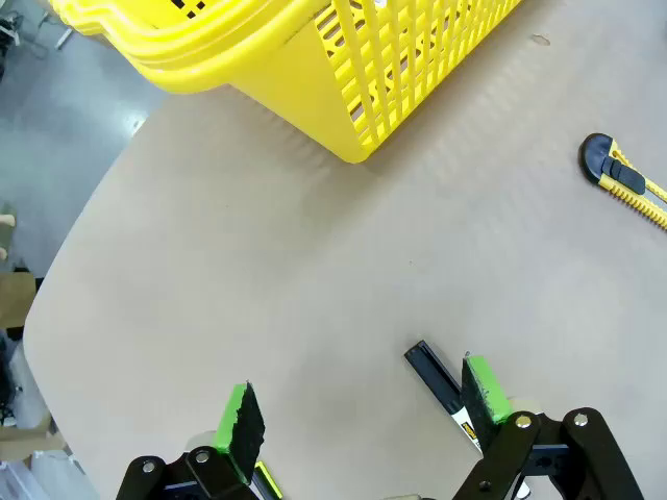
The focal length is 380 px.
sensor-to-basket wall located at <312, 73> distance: 12.5 centimetres
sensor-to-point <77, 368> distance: 31.7 centimetres
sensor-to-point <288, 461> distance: 24.7 centimetres
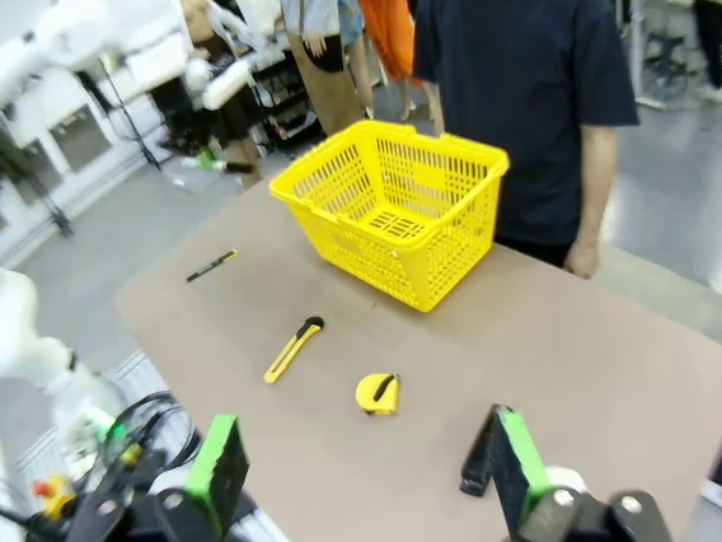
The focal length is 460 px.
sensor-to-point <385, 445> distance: 60.1 centimetres
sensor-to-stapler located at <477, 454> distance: 52.8 centimetres
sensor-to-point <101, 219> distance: 353.8 centimetres
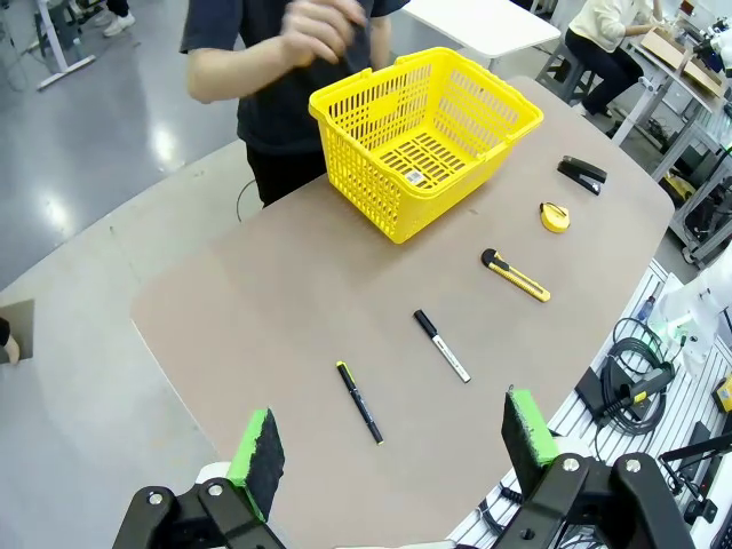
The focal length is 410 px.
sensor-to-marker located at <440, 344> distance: 63.3 centimetres
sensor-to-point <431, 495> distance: 52.6 centimetres
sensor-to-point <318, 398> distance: 57.5 centimetres
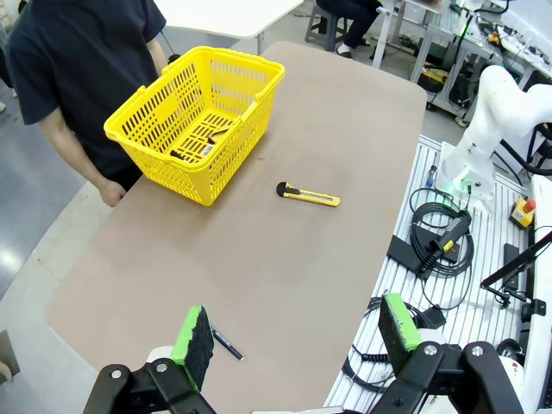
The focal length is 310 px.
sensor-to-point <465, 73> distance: 204.7 centimetres
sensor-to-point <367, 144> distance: 79.9 centimetres
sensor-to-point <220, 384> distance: 49.4 centimetres
